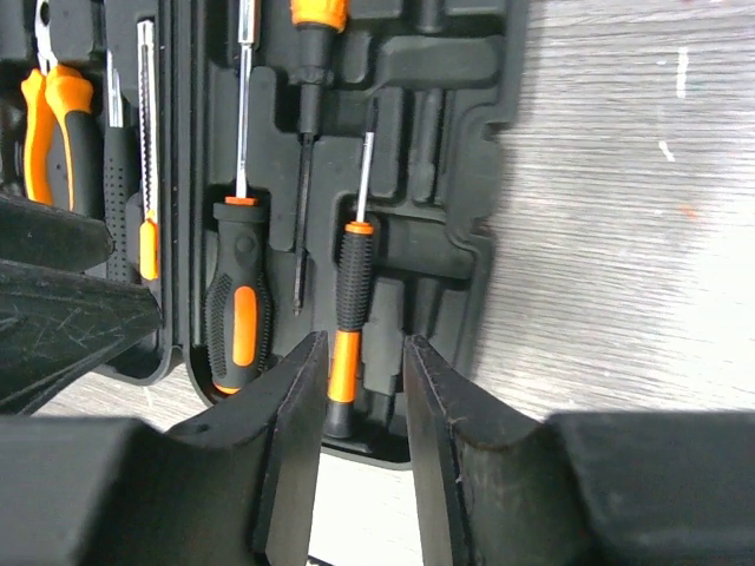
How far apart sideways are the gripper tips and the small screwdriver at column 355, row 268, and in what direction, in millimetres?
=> Close to 4 mm left.
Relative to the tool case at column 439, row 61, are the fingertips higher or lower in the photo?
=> In the photo, the fingertips appear lower than the tool case at column 439, row 61.
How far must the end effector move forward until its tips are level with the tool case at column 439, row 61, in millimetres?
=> It's 107 mm.
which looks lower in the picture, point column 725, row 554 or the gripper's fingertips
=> In the picture, point column 725, row 554 appears lower than the gripper's fingertips.
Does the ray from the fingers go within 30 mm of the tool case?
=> No
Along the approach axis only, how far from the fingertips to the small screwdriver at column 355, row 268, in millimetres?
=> Roughly 52 mm ahead of the tips.
